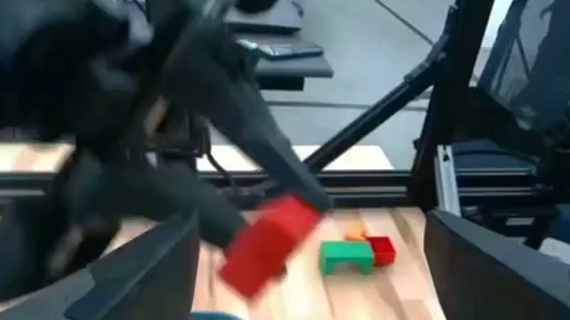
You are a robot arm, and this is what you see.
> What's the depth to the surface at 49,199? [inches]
7.1 in
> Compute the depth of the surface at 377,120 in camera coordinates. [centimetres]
62.3 cm
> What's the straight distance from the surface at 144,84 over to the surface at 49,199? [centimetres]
6.0 cm
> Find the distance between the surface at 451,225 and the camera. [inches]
3.8 in
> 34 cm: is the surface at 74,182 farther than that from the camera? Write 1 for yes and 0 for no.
0
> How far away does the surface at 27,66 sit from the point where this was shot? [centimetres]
13.8 cm
